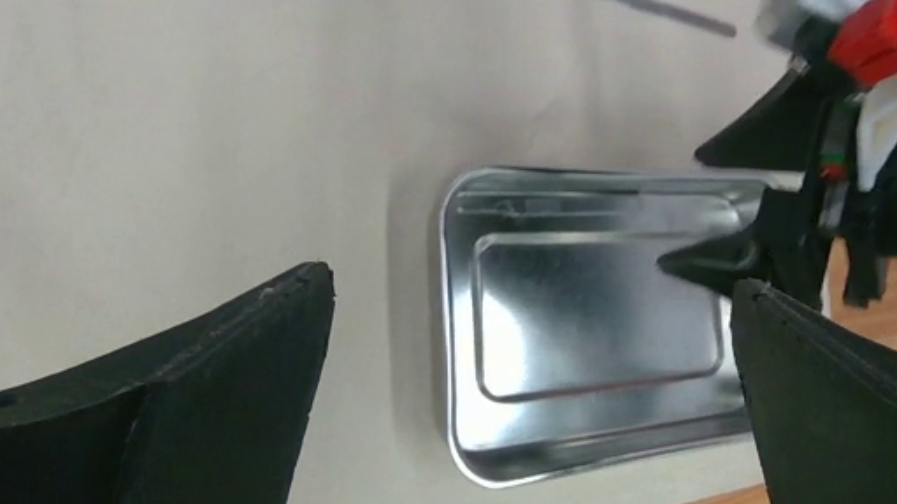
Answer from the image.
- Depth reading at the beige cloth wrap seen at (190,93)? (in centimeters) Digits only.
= 33.3
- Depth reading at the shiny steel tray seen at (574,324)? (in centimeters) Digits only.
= 40.6
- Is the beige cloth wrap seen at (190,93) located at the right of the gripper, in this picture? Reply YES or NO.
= NO
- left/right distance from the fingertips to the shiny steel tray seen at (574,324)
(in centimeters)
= right: 2.3
